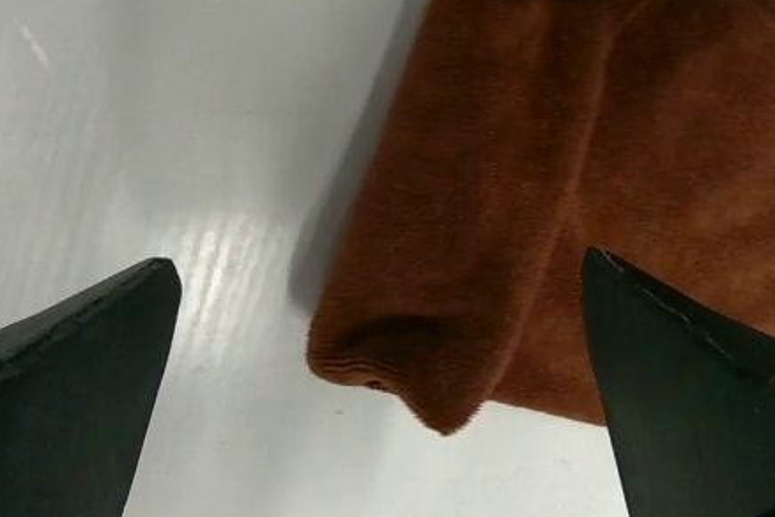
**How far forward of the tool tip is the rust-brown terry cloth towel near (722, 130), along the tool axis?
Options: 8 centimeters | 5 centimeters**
8 centimeters

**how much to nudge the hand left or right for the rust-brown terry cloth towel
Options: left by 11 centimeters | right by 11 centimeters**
right by 11 centimeters

